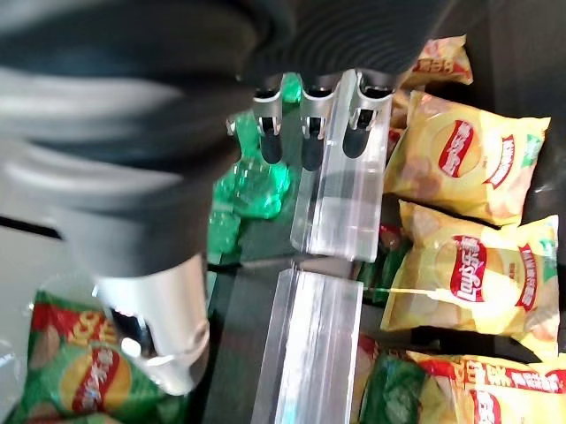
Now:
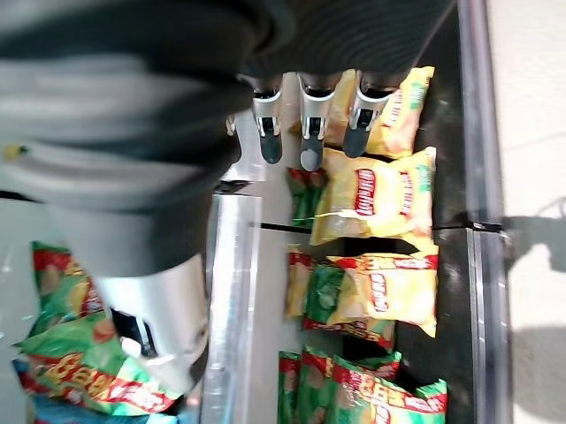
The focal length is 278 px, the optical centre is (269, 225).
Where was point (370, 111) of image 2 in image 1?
on the gripper
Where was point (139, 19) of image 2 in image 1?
on the gripper
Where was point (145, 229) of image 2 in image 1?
on the gripper
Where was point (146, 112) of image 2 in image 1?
on the gripper
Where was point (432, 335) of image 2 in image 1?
out of view
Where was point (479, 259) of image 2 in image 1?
out of view
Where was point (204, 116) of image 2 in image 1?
on the gripper
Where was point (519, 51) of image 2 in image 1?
out of view
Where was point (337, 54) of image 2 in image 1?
on the gripper
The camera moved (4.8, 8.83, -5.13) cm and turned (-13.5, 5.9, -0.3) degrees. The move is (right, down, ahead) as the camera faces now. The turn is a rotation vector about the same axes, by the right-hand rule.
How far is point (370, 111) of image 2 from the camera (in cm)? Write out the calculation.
In image 1: it moves with the camera, so can't triangulate
Depth by eye ≈ 14.6 cm
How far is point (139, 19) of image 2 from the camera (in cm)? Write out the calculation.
In image 1: it moves with the camera, so can't triangulate
Depth by eye ≈ 3.9 cm
